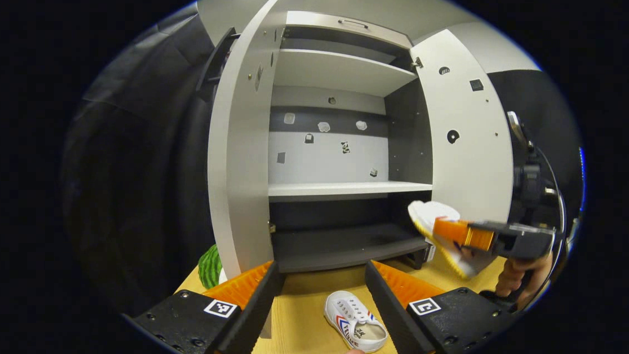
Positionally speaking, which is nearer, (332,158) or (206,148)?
(332,158)

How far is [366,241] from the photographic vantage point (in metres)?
0.46

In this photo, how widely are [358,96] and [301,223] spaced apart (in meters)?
0.61

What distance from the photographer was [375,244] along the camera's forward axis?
433 mm

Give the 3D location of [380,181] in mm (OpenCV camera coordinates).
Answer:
(273, 17, 698)

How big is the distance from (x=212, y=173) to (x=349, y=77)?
0.61m

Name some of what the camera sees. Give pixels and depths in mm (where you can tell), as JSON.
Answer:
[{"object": "watermelon slice", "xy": [208, 267], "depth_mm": 333}, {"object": "open shoe cabinet", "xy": [348, 252], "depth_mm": 402}, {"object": "white shoe", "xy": [353, 328]}]

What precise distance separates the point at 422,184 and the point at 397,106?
366mm

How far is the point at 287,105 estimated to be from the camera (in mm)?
599

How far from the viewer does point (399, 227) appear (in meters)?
0.56

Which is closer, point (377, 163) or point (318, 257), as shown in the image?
point (318, 257)

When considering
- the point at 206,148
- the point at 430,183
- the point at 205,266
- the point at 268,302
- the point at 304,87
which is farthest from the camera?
the point at 206,148

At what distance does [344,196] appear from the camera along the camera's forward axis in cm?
63.1

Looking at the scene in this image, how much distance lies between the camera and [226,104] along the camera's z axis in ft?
0.35

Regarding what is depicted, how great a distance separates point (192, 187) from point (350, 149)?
2.515 ft

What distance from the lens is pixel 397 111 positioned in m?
0.58

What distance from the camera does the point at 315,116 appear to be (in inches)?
24.60

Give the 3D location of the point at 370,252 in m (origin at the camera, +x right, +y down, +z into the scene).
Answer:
(0.138, 0.212, 0.390)
